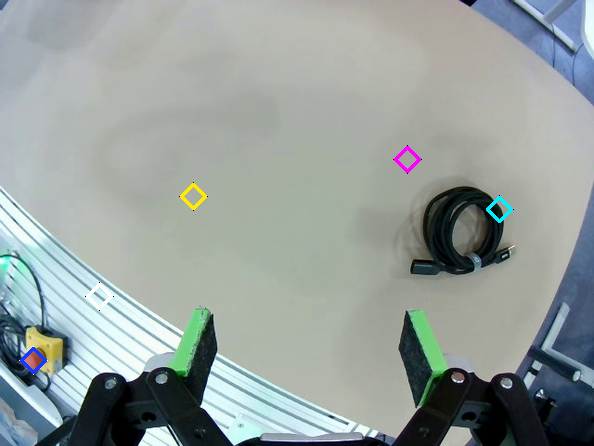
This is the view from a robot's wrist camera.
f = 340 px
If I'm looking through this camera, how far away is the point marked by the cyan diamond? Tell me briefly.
Looks like 35.6cm.
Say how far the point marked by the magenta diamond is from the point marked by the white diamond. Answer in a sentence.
I get 55.8cm.
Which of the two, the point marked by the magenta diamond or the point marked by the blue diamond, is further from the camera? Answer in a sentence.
The point marked by the blue diamond lies farther out.
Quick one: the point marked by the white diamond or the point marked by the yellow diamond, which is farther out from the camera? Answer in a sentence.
The point marked by the white diamond is farther.
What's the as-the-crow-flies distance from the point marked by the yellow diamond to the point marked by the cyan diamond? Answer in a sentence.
It's about 37.1cm.
